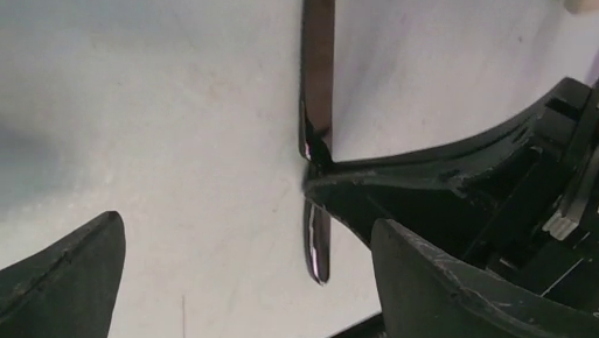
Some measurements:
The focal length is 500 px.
Question: Camera-to-spot at (221, 197) range?
Answer: 0.213 metres.

Question: Give me the range from the camera to the spot at (476, 141).
Answer: 0.213 metres.

Question: Which is at a greater distance from the camera, the spot at (472, 314) or the spot at (197, 181)?
Answer: The spot at (197, 181).

Question: Give me the depth of the spot at (587, 65).
Answer: 0.714 metres.

Question: what is distance of the spot at (426, 183) to the camera
Answer: 0.207 metres.

Question: Judge whether the spot at (461, 245) lies more than 0.08 metres away from the camera. True or false?
Answer: True.

